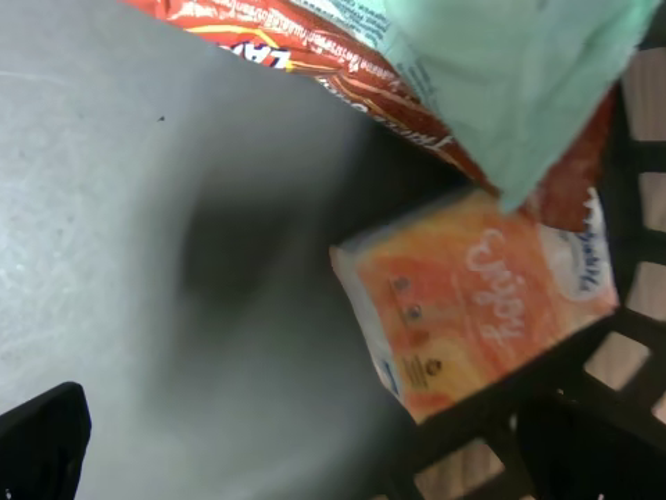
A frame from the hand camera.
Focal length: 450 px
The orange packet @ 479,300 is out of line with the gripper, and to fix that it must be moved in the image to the left.
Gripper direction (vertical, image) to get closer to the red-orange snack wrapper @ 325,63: up.
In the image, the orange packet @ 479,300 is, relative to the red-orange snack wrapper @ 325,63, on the right.
